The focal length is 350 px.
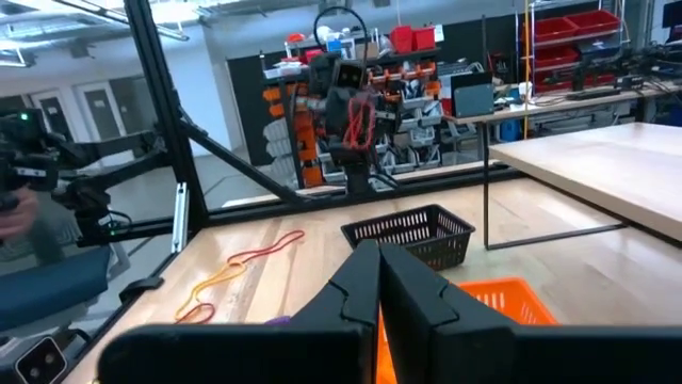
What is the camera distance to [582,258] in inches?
16.65

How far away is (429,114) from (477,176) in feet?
4.63

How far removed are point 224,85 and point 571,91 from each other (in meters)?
3.06

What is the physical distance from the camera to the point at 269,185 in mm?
746

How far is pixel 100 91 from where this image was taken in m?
3.44

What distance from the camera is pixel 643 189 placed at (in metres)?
0.24

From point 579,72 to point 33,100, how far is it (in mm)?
4816

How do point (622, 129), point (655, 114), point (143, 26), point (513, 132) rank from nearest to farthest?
1. point (622, 129)
2. point (143, 26)
3. point (655, 114)
4. point (513, 132)

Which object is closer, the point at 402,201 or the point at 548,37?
the point at 402,201

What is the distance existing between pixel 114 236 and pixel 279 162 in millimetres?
1948

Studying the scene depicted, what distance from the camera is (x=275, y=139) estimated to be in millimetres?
2603

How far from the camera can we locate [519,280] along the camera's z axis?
311 mm

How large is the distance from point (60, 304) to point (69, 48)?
3.17m

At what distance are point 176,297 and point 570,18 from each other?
4155 mm

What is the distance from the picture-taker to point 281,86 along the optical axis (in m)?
2.35

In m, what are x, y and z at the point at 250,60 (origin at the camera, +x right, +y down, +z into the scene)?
(-0.906, -1.298, 3.392)

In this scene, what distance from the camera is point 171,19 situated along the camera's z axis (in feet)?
11.27

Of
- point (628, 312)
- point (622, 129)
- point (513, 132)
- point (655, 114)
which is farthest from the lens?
point (513, 132)

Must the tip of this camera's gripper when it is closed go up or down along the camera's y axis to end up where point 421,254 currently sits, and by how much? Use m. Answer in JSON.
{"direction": "down", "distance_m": 0.058}

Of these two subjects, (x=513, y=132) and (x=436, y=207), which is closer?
(x=436, y=207)

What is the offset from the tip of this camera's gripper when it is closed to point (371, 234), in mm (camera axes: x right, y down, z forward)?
(31, 42, 401)

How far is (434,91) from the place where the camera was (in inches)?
81.96

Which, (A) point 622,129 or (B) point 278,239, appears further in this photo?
(B) point 278,239

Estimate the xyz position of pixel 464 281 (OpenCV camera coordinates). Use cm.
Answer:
(14.8, 10.8, 42.3)

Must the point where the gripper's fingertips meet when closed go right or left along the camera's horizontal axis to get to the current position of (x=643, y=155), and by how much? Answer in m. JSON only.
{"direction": "right", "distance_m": 0.255}

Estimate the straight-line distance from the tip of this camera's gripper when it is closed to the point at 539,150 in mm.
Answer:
336

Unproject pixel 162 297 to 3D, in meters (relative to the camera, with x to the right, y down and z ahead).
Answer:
(-0.263, 0.152, 0.502)
